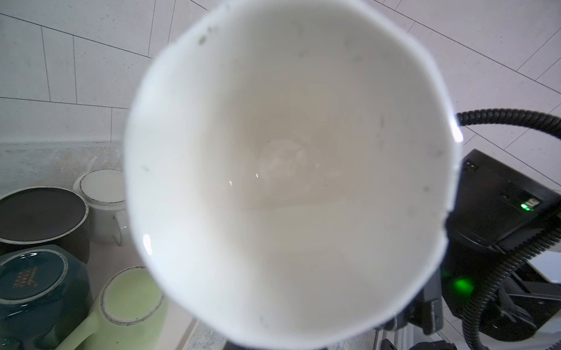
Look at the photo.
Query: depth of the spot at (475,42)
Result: 44.8 centimetres
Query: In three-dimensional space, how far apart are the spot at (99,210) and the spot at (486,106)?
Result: 79.4 centimetres
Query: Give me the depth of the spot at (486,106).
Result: 45.8 centimetres
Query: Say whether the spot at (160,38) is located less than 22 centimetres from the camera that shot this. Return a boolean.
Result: False
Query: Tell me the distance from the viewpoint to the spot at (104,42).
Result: 38.0 centimetres
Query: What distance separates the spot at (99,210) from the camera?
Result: 27.4 centimetres
